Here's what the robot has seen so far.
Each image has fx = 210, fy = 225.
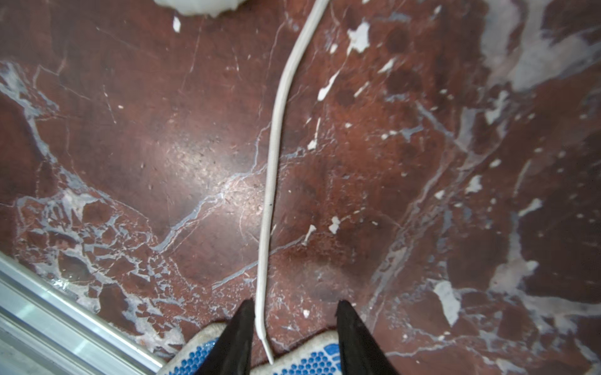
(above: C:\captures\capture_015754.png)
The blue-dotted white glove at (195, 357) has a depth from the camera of 13.7cm.
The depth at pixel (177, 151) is 11.2cm.
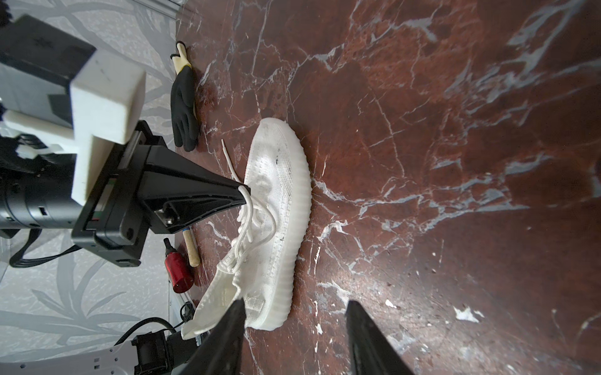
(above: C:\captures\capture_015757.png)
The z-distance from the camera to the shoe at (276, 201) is 22.6cm.
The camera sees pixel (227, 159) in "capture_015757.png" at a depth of 37.5cm.
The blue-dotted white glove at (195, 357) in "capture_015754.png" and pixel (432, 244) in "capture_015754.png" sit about 15.7cm from each other.
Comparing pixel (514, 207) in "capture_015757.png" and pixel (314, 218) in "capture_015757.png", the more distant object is pixel (314, 218) in "capture_015757.png".
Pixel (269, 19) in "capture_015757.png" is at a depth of 27.5cm.
